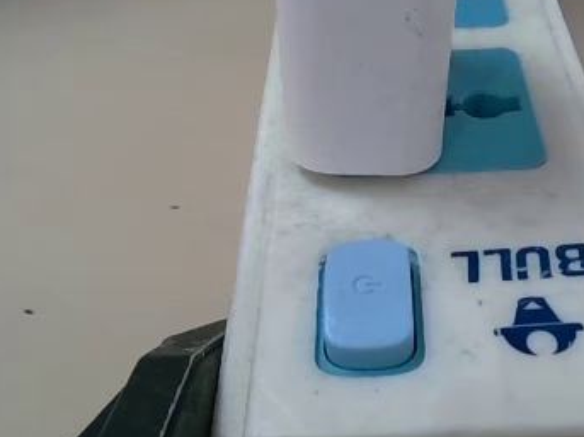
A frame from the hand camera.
Let's figure out how wide the blue switch located at column 368, row 298 is. I need it in centimeters. A rough figure will do.
My estimate is 1 cm.
Please determine how far apart the blue switch located at column 368, row 298 and the power strip located at column 545, row 395 are. I need it in centimeters. A rough figure will do.
Just about 2 cm.
